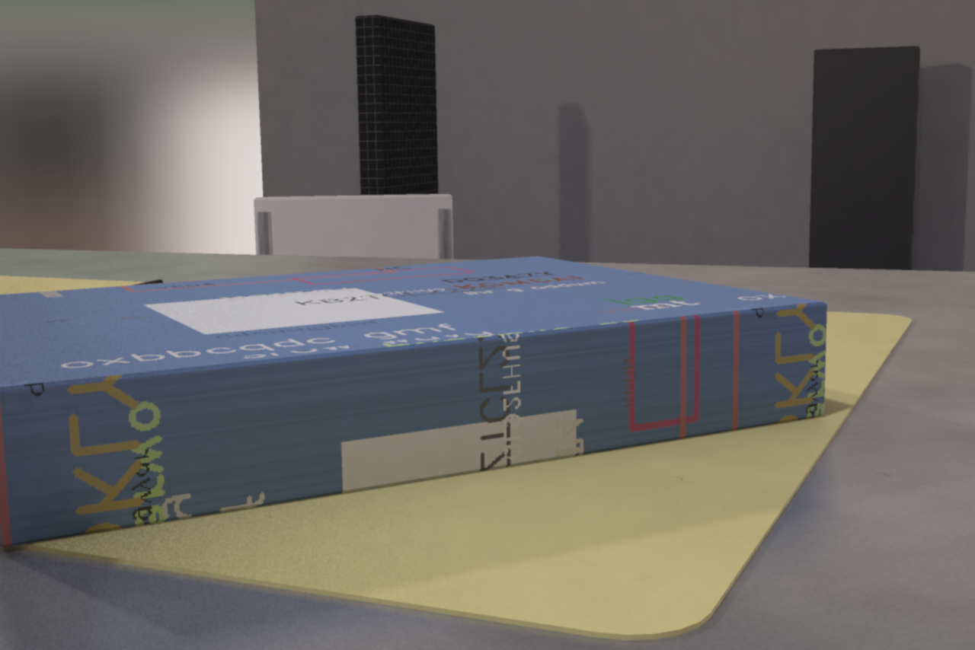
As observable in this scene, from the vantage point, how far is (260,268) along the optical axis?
751 millimetres

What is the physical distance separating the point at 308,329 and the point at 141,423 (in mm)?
60

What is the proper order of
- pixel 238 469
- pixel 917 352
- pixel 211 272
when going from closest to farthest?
pixel 238 469, pixel 917 352, pixel 211 272

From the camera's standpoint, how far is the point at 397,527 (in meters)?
0.257

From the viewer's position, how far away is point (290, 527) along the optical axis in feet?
0.844

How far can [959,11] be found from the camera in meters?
3.707

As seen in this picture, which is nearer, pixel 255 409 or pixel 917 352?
pixel 255 409

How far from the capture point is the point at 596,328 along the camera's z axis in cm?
30.7

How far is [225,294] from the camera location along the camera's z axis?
375mm

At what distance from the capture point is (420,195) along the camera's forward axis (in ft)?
8.805

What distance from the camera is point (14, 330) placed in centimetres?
31.3

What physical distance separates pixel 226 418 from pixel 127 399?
21 mm

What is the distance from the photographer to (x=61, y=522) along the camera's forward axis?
0.251m

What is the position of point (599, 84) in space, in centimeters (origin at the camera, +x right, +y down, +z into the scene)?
(41.0, -88.4, 465.0)

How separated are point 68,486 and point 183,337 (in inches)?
2.23

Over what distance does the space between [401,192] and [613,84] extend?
143.9 centimetres

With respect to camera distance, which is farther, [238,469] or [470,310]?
[470,310]

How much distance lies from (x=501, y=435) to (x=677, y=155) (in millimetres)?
4251

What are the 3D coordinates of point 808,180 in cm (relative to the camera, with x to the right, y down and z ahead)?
(104.4, -47.2, 411.1)

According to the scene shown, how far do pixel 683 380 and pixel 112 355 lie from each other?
0.458 feet

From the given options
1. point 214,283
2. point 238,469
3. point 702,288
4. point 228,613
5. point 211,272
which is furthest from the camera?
point 211,272

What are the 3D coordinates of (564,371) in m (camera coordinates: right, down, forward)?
(0.019, 0.011, 0.304)

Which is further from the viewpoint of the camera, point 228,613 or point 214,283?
point 214,283
